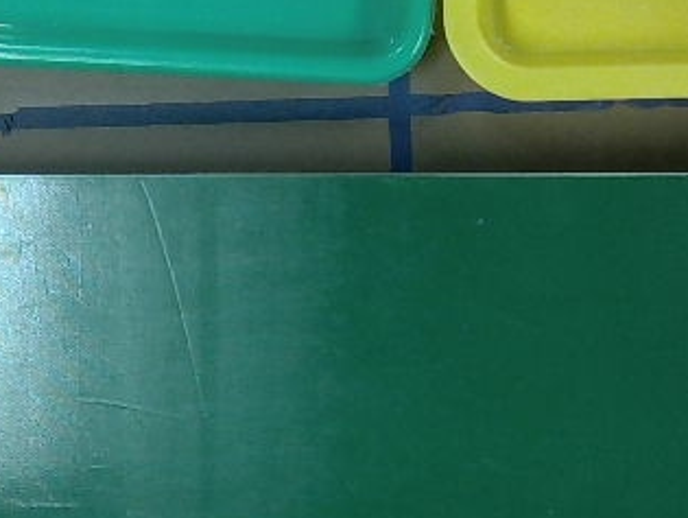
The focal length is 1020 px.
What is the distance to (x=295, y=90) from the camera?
46.9cm

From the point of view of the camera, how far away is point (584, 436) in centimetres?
40.4

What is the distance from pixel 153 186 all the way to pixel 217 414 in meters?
0.094

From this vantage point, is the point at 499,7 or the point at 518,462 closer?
the point at 518,462

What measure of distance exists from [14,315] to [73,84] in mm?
119

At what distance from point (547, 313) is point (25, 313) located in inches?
8.21

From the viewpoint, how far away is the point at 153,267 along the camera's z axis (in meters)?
0.408

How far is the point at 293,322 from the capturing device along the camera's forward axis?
1.335ft

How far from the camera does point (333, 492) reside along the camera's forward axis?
1.344 ft

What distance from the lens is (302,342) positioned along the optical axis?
0.407 m

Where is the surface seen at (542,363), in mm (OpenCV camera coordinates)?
(80, 42, 403)

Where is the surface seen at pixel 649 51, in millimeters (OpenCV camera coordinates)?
(138, -93, 459)

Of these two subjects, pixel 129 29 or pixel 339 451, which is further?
pixel 129 29

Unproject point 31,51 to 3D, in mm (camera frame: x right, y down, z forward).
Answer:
(-133, -88, 448)

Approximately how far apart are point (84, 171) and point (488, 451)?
0.224 m

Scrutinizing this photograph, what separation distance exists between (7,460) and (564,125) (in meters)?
0.282

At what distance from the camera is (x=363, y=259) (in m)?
0.404

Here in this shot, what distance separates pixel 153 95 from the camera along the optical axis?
18.60 inches

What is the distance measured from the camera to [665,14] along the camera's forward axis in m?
0.459

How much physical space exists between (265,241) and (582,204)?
12.6cm

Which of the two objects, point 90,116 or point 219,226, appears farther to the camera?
point 90,116
